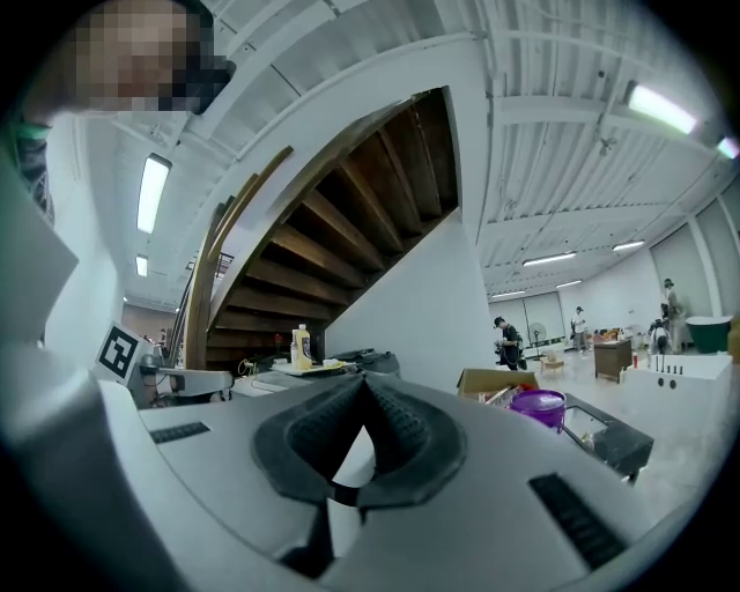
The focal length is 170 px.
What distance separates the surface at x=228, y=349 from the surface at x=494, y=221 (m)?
That's roughly 3.52 m.

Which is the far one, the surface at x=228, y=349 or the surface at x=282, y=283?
Probably the surface at x=228, y=349.

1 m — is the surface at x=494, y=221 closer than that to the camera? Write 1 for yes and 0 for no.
0

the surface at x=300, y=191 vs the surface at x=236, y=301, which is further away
That's the surface at x=236, y=301.

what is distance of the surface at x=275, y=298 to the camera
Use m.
I'd say 1.37 m.

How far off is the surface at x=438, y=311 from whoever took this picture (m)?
It's roughly 1.64 m from the lens.

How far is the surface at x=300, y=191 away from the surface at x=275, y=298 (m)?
approx 0.92 m

